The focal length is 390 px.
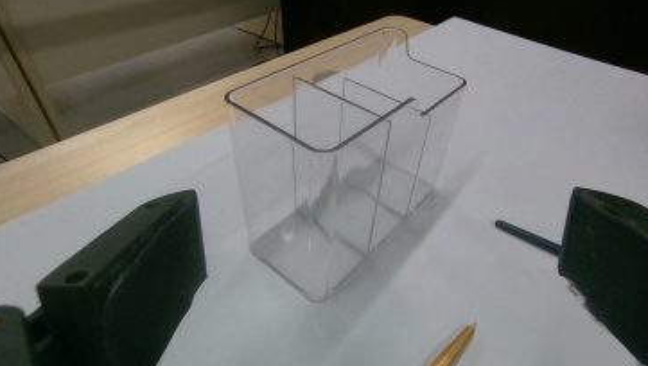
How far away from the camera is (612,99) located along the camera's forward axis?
38.7 centimetres

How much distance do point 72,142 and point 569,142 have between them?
1.405 feet

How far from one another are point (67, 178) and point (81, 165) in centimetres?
1.6

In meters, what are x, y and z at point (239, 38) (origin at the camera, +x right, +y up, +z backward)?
(-0.442, 0.763, -2.069)

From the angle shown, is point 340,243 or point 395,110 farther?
point 340,243

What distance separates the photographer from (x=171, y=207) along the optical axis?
81mm

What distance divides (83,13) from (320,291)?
134.8 centimetres

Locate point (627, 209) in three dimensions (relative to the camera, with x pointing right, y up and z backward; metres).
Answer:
(0.055, -0.005, -0.067)

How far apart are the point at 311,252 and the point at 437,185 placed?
5.29 inches

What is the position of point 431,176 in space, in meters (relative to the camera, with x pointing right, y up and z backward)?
(0.070, 0.004, -0.250)

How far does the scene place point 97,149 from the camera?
33.4cm

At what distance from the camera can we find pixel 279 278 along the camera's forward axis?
21.8 cm

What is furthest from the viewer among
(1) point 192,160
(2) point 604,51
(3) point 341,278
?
(2) point 604,51

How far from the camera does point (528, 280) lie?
220 mm

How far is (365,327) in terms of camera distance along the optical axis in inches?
7.79

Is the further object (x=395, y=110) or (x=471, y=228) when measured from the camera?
(x=471, y=228)

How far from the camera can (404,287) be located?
0.216 meters

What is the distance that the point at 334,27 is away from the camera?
1439mm

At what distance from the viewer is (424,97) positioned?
241 mm

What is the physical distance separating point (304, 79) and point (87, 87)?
1.759 meters

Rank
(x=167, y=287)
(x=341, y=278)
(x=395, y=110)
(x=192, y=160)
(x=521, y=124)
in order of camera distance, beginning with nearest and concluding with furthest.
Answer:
1. (x=167, y=287)
2. (x=395, y=110)
3. (x=341, y=278)
4. (x=192, y=160)
5. (x=521, y=124)

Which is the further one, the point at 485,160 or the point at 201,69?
the point at 201,69

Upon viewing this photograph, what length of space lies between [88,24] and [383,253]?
1347mm
